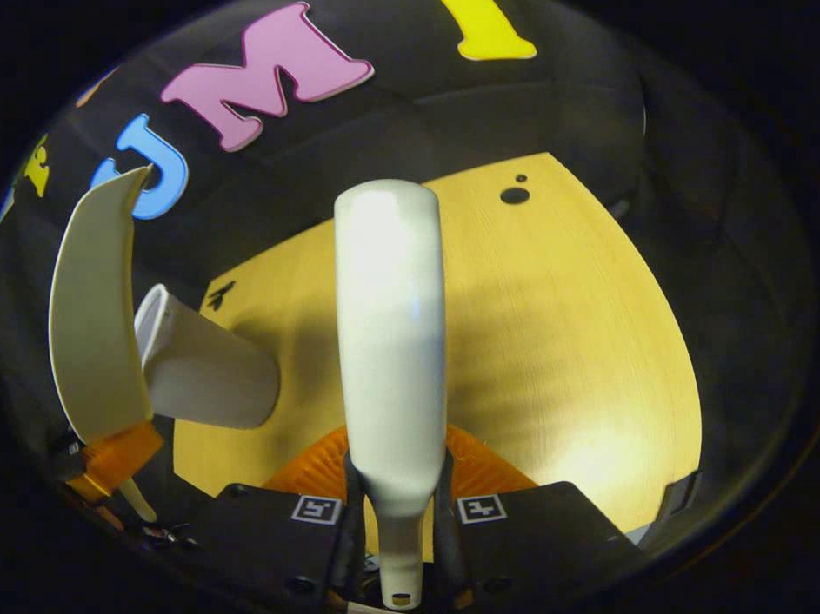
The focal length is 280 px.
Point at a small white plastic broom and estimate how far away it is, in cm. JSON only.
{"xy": [390, 341], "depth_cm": 8.8}
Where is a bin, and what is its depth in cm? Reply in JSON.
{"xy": [201, 363], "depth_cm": 29.7}
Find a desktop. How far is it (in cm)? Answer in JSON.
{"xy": [575, 341], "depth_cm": 28.1}
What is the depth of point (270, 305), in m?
0.574
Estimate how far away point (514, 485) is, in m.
0.074
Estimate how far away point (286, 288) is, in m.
0.576
